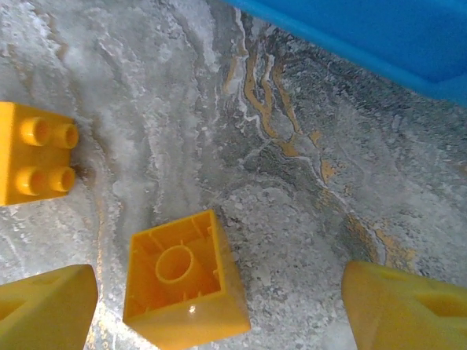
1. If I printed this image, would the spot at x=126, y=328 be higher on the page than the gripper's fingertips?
No.
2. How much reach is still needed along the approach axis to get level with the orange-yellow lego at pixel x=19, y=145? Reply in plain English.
Estimated 1.8 cm.
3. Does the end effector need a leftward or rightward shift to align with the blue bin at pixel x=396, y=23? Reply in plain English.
From what I can see, right.
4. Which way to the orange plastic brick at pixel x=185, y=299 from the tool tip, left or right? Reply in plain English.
The orange plastic brick at pixel x=185, y=299? left.
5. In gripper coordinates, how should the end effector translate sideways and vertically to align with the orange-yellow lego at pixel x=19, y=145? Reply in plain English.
The gripper should go 6.2 cm left and 3.6 cm up.
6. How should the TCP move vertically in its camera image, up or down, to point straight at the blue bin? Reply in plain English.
Shift up, then it points at the blue bin.
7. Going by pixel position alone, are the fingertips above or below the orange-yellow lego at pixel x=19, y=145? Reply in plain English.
The fingertips appear below the orange-yellow lego at pixel x=19, y=145 in the shot.
